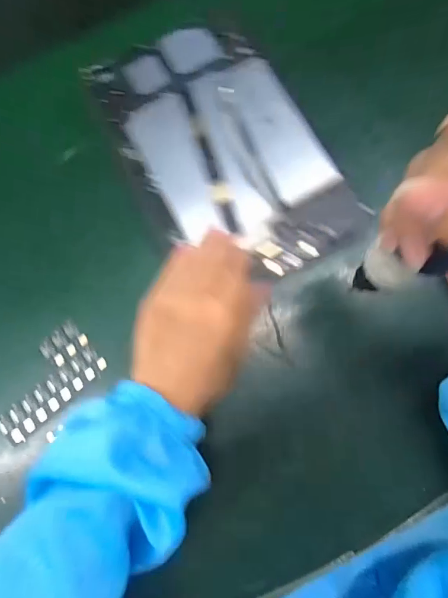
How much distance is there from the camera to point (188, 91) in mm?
338

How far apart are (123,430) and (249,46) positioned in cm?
32.4

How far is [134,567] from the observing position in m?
0.24

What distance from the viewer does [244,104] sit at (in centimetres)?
33.1

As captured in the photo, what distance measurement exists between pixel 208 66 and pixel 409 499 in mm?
397

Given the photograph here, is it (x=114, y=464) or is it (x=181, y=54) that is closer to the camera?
(x=114, y=464)

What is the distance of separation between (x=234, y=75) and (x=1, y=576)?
0.38 m

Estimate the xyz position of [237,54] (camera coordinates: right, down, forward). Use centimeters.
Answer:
(1.1, -20.9, 34.0)

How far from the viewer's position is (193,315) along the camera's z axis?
24.2 centimetres

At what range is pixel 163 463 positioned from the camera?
23.2 cm

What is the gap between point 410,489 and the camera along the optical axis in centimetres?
32.3

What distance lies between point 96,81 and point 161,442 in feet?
0.97

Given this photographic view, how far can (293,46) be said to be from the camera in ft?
1.15

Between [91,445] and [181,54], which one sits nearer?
[91,445]

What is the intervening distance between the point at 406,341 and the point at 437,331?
0.03m

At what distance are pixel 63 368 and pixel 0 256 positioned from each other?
0.46 meters

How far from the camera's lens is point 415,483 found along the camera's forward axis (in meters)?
0.32

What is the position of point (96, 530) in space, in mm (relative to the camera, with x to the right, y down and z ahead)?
(-69, 125, 216)

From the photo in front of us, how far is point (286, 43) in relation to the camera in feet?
1.15

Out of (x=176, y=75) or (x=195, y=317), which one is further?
(x=176, y=75)

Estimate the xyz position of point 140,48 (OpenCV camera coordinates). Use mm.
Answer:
(-72, -216, 343)
